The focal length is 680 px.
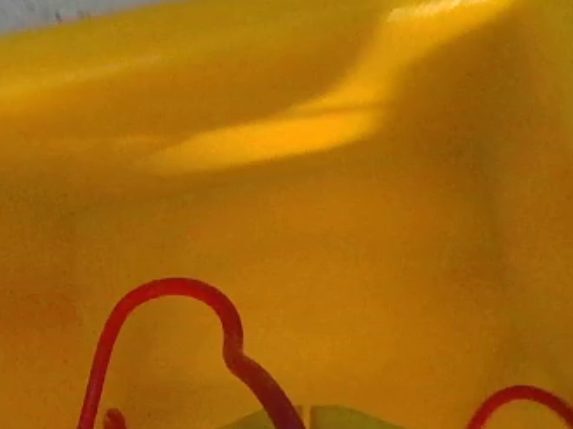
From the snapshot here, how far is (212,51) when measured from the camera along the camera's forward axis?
95 millimetres

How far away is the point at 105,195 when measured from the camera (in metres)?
0.155

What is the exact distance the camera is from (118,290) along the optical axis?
6.44 inches

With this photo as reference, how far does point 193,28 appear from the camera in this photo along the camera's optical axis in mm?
93

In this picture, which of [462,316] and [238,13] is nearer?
[238,13]

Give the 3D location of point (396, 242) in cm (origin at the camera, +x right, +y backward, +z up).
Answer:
(2.5, -15.3, -0.6)

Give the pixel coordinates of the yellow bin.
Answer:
[179,98]

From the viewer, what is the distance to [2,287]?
0.135 metres

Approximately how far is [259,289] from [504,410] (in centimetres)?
5.9

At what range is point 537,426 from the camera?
14.1 cm

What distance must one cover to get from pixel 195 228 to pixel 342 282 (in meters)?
0.037

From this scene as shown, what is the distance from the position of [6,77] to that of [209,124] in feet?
0.119

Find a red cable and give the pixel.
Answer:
(162, 289)

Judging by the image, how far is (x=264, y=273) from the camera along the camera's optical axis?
15.8cm

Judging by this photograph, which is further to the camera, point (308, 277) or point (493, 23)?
point (308, 277)

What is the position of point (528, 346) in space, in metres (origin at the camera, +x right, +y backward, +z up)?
(0.050, -0.140, -0.027)

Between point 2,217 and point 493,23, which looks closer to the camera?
point 493,23

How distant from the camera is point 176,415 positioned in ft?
0.514
